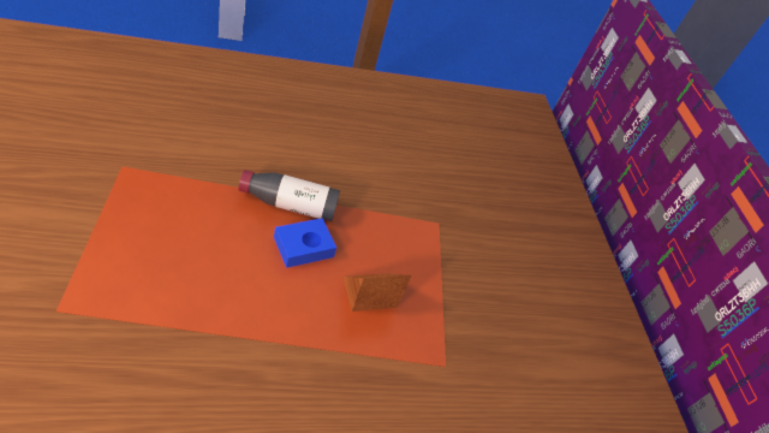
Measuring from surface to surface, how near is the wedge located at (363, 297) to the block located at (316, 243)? 3.1 cm
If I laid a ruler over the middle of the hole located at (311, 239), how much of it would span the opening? 2.6 cm
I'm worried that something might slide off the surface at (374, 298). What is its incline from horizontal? 90°
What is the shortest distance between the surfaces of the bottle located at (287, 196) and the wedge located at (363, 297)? 8.2 cm
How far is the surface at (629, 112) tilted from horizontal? 90°
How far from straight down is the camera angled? 44°
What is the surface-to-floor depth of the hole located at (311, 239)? 1.1 cm
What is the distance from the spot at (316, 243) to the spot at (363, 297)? 10.8 cm
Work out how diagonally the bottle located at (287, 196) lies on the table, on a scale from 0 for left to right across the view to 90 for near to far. 9°
